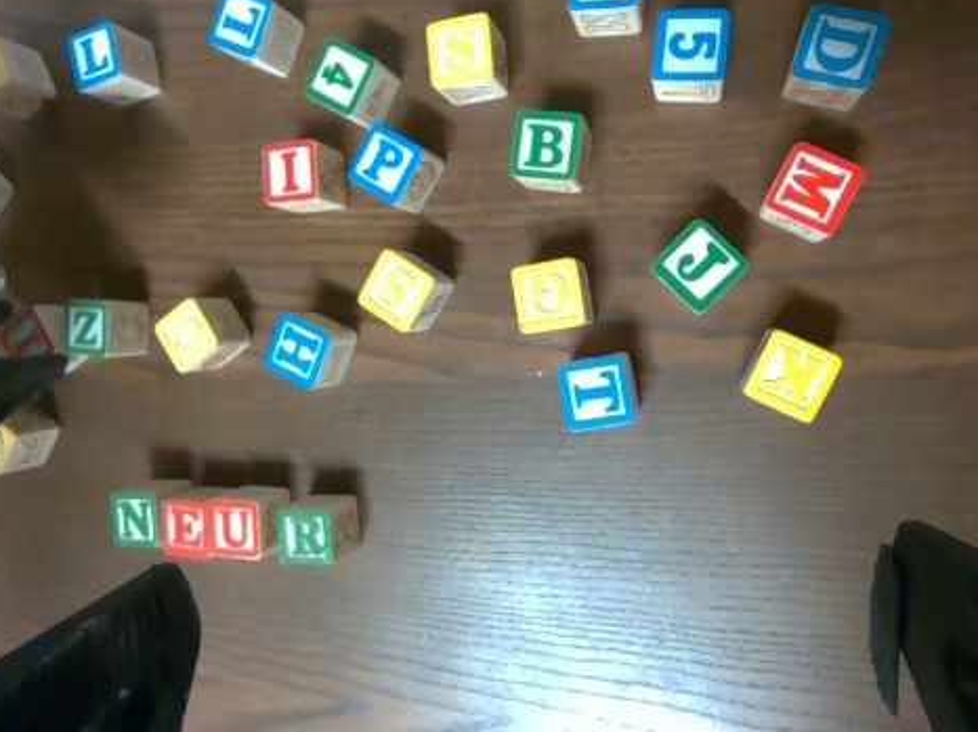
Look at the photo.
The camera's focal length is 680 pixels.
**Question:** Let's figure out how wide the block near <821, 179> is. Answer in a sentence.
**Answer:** The width of the block near <821, 179> is 3.0 centimeters.

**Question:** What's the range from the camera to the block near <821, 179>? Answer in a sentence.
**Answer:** The z-distance from the camera to the block near <821, 179> is 27.4 centimeters.

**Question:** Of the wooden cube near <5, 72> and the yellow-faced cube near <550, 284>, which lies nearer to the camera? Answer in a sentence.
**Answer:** Between the wooden cube near <5, 72> and the yellow-faced cube near <550, 284>, the one closer to the camera is the yellow-faced cube.

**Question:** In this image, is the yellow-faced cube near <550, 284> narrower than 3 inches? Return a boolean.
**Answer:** true

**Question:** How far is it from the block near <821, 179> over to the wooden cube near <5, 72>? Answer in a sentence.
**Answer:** The straight-line distance between the block near <821, 179> and the wooden cube near <5, 72> is 42.9 centimeters.

